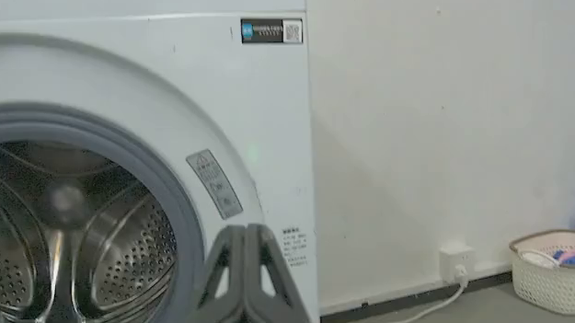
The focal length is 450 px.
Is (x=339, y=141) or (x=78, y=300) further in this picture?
(x=339, y=141)

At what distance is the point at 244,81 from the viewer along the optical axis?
1.515ft

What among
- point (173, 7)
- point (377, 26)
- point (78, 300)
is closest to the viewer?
point (173, 7)

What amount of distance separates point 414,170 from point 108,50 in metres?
0.95

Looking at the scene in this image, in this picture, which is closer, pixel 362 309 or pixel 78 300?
pixel 78 300

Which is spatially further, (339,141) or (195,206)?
(339,141)

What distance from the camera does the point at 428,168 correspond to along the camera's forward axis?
122.5 centimetres

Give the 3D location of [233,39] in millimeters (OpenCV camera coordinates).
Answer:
(-54, -119, 454)

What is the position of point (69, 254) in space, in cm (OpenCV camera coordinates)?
(-39.7, 16.9, 77.9)

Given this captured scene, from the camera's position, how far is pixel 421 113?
1192 millimetres

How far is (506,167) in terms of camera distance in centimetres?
131.9

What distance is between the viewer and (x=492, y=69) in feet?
4.12

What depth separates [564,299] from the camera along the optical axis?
120.3cm

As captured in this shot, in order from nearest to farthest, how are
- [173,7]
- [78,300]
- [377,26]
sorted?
[173,7], [78,300], [377,26]

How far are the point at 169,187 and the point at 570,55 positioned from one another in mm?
1316

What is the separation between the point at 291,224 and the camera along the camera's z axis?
1.629 feet

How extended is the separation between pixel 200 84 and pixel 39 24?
5.88 inches

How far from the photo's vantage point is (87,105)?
1.391ft

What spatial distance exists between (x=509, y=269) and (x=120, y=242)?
115.3cm

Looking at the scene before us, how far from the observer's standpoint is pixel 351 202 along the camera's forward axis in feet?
3.78

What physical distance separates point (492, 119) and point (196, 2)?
1.06 meters

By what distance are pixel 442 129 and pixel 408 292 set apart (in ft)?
1.49

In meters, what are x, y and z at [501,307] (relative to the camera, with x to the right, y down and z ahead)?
(0.597, 0.409, 1.248)
